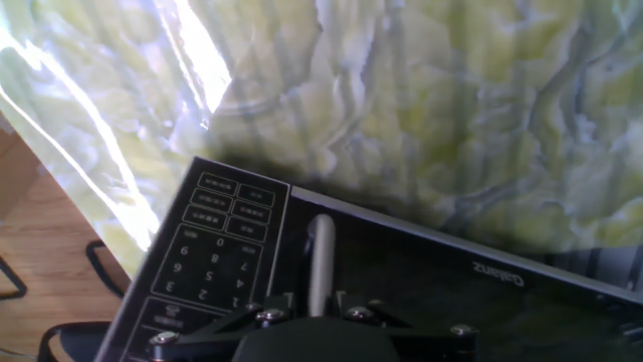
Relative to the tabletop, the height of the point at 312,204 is 3.9 centimeters.
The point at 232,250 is 10.4 centimeters above the tabletop.
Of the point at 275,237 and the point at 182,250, the point at 182,250 is higher.
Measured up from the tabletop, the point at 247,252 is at 10.3 centimeters.
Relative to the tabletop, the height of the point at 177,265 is 12.6 centimeters.
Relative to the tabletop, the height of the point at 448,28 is 0.0 centimeters.
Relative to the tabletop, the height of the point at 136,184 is 0.0 centimeters.
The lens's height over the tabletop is 29.8 centimeters.
